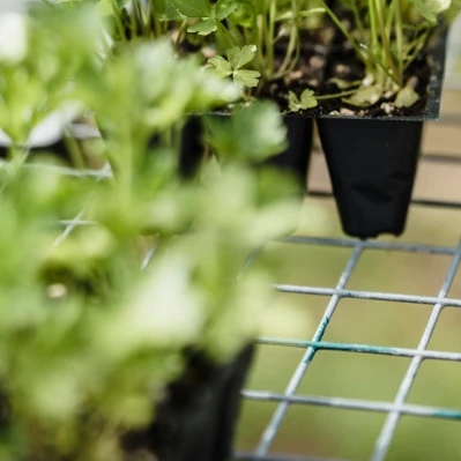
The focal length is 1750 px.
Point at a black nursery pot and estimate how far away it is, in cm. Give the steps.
Pixel: (379, 160)
Edges: (347, 233), (441, 30)
Size in pixels = sqrt((441 - 347)^2 + (233 - 30)^2) = 224 px
Real size ≈ 10.0 cm
Distance = focal length * real size / size in pixels = 1750 * 10.0 / 224 = 78.1 cm
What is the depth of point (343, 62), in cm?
82.1
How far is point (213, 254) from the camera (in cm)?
61.2
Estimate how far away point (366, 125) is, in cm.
76.5
